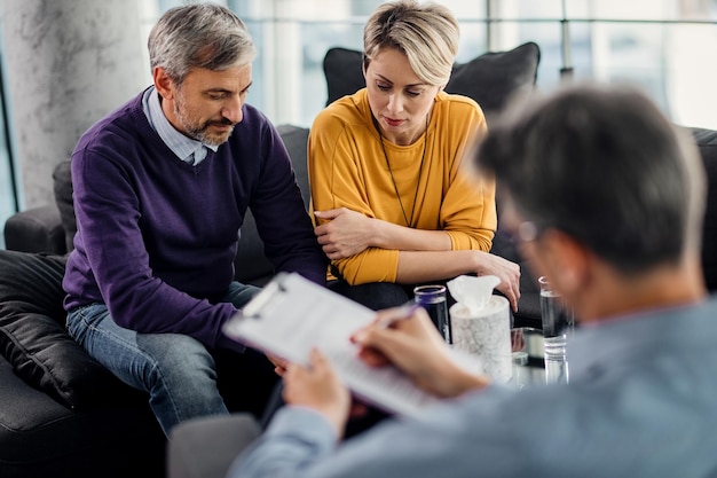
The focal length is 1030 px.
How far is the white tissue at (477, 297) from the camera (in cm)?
189.6
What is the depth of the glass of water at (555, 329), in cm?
212.3
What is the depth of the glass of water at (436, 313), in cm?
206.4
